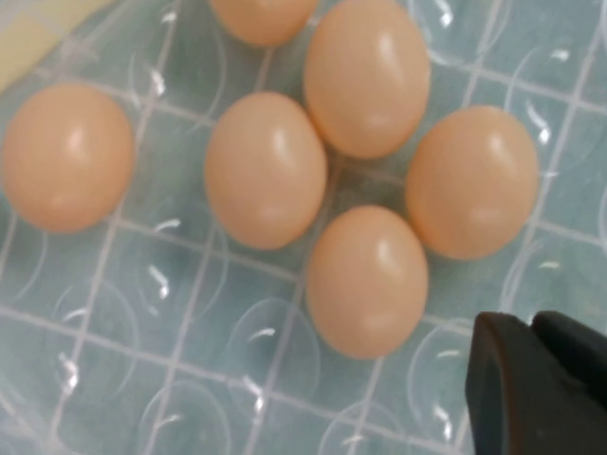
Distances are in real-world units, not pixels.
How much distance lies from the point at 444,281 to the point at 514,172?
2.38 inches

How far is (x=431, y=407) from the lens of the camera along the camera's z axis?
0.228 m

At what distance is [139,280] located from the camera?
23.0 centimetres

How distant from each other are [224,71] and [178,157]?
0.038 m

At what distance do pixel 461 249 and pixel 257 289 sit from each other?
8.1 centimetres

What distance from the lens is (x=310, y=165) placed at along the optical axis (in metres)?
0.186

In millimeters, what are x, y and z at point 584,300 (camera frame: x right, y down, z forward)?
(107, 26, 223)

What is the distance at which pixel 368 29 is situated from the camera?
0.580 ft

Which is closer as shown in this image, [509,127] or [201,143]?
[509,127]

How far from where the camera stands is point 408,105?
0.181 m

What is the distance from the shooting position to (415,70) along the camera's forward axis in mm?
181

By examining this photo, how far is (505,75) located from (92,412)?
0.209 m

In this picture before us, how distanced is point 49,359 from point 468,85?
0.643 feet

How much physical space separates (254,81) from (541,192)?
0.117 metres

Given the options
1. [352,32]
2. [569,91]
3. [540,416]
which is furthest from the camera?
[569,91]

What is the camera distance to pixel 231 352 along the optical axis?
230 millimetres

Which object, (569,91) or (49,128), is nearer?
(49,128)

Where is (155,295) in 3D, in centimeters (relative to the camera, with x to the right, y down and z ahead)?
(-6.0, 2.5, 23.0)

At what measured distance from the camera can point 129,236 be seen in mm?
229

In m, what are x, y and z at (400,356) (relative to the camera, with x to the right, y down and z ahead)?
(0.037, 0.049, 0.227)

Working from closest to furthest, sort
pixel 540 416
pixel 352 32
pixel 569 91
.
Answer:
pixel 540 416 → pixel 352 32 → pixel 569 91

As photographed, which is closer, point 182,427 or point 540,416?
point 540,416

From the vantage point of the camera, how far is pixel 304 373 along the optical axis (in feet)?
0.752
